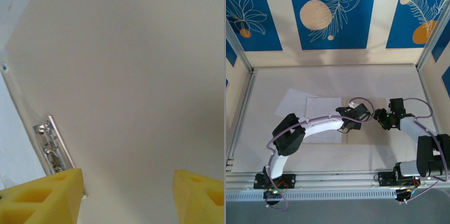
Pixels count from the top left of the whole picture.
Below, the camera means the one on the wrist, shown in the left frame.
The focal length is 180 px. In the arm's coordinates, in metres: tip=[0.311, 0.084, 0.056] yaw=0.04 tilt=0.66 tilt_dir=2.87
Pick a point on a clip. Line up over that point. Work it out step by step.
Clip: pixel (51, 147)
Where the gripper would land: (164, 147)
Offset right in the picture ≈ -0.137 m
Offset up in the picture ≈ -0.040 m
Picture right, in the arm's axes = (cos(yaw), sin(yaw)) = (cos(0.04), sin(0.04)) = (0.999, 0.040)
Picture up, in the arm's axes = (-sin(yaw), cos(yaw)) = (-0.040, 0.999)
Move = offset right × picture right + offset up × picture up = -0.137 × (0.999, 0.040) + (-0.040) × (-0.040, 0.999) = (-0.135, -0.045) m
New position = tip + move = (0.311, 0.084) + (-0.135, -0.045) = (0.176, 0.039) m
Distance to move = √((-0.135)² + (-0.045)²) = 0.142 m
Already lined up (within 0.02 m)? 0.142 ≥ 0.02, so no
